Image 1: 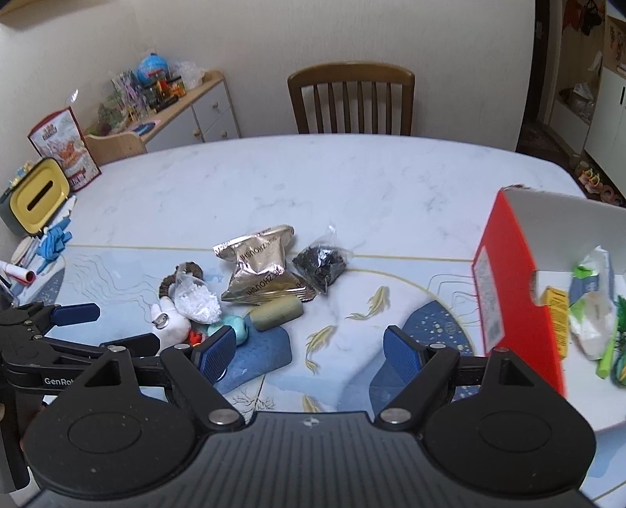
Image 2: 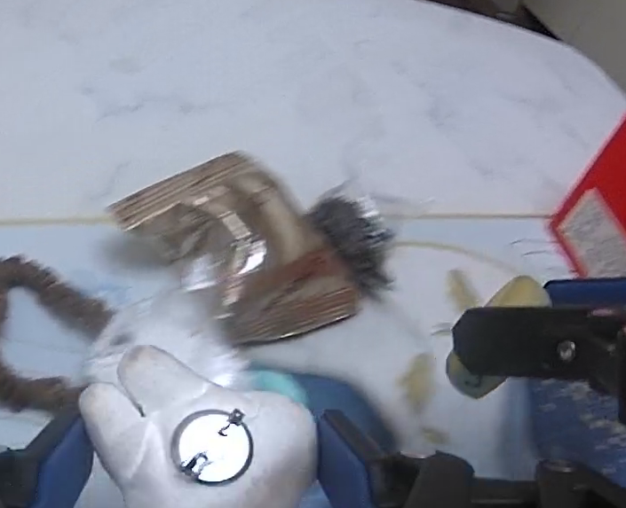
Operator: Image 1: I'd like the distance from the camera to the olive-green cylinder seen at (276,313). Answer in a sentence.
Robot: Along the camera's viewing axis, the olive-green cylinder seen at (276,313) is 262 millimeters out.
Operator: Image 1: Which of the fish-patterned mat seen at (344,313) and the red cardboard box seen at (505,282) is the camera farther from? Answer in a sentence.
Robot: Of the two, the fish-patterned mat seen at (344,313) and the red cardboard box seen at (505,282), the farther is the fish-patterned mat.
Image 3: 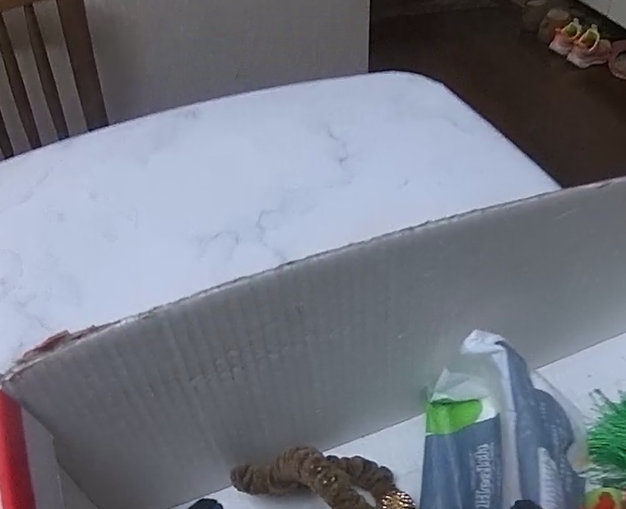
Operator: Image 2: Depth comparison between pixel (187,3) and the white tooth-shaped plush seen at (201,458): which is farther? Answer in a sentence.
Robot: Of pixel (187,3) and the white tooth-shaped plush seen at (201,458), the one sitting further away is pixel (187,3).
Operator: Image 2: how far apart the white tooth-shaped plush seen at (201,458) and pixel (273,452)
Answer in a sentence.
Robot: Measured point to point, the white tooth-shaped plush seen at (201,458) and pixel (273,452) are 14 millimeters apart.
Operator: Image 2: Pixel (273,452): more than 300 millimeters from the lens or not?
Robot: nope
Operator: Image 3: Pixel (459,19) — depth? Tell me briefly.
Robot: Pixel (459,19) has a depth from the camera of 2139 millimeters.
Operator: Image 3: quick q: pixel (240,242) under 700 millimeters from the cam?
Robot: yep
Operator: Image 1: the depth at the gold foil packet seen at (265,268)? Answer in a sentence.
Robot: The gold foil packet seen at (265,268) sits 274 millimeters from the camera.
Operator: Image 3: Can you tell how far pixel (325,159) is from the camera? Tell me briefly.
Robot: Pixel (325,159) is at a depth of 367 millimeters.
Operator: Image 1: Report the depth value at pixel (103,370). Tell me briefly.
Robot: The camera sees pixel (103,370) at a depth of 68 millimeters.
